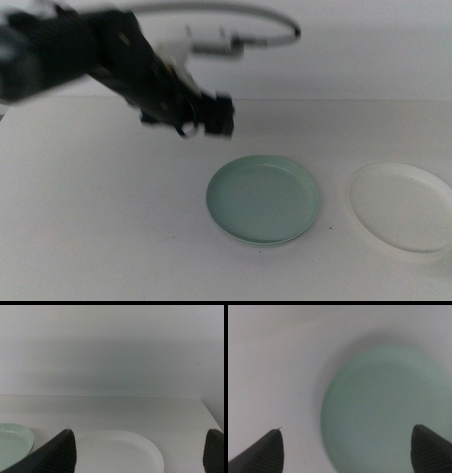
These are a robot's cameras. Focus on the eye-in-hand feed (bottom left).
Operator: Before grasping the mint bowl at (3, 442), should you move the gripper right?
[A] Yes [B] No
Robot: B
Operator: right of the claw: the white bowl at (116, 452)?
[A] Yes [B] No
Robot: B
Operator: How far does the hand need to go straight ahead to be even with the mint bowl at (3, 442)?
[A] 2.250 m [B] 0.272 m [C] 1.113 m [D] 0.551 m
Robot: B
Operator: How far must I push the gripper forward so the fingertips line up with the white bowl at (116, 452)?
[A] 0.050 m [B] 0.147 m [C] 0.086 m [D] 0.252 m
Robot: D
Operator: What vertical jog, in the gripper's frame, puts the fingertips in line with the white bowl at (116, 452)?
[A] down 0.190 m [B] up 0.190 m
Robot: A
